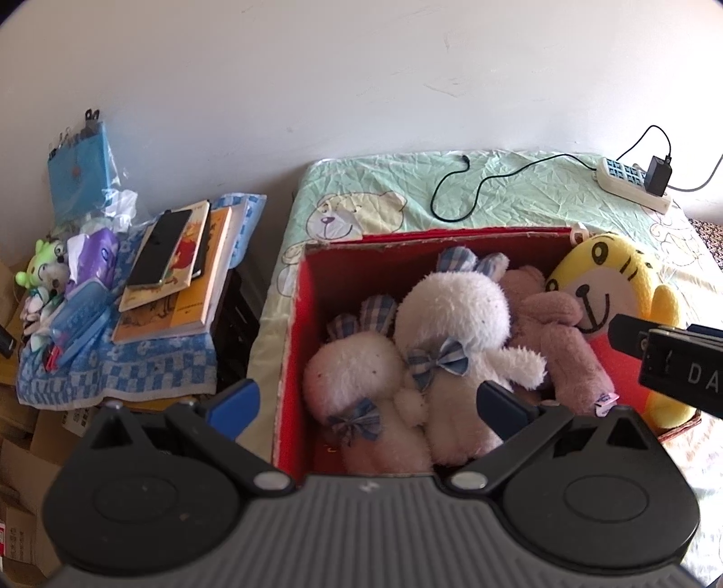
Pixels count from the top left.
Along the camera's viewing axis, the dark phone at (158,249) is 46 centimetres out.
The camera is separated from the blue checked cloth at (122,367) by 38 centimetres.
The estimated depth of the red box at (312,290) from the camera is 29 centimetres.
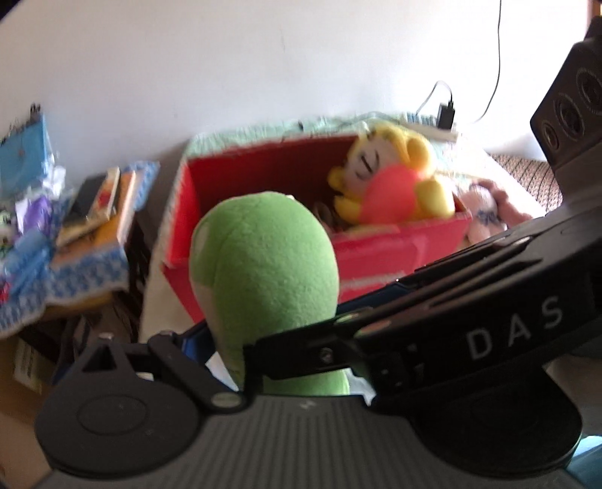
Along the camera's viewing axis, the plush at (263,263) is 10 centimetres out.
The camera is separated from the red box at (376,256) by 25 centimetres.
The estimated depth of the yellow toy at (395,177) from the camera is 29 centimetres.
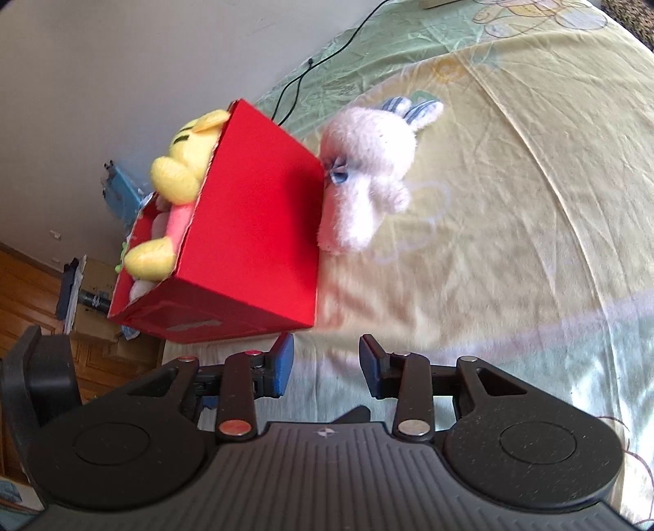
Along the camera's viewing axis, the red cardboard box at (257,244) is 24 centimetres out.
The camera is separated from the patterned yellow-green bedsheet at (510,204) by 18 centimetres.
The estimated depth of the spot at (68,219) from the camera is 115 centimetres.
